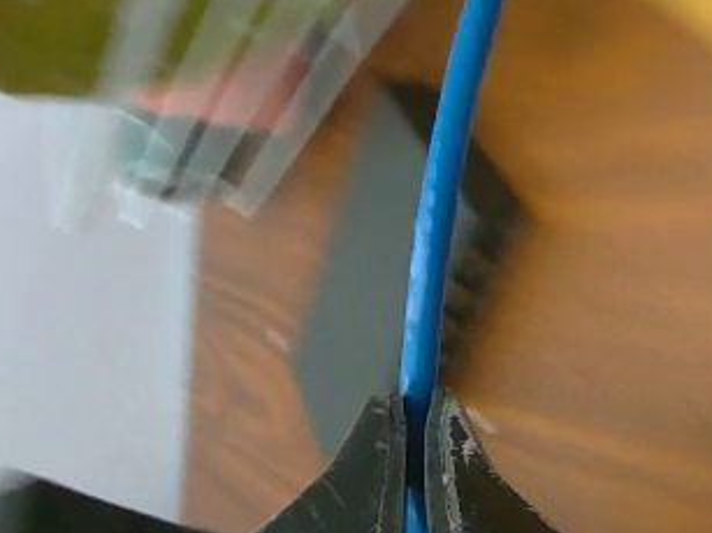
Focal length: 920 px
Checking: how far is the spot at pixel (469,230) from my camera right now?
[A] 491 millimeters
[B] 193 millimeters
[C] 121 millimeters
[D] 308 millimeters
[D]
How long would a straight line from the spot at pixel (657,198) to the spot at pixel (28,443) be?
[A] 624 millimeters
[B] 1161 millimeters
[A]
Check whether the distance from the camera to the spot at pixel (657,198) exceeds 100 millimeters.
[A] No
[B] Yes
[B]
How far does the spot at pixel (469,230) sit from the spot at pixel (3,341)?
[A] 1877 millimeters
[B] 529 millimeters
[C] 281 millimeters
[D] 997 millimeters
[B]
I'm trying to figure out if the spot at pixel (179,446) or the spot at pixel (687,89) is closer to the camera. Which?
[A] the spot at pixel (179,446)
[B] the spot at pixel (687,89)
[B]
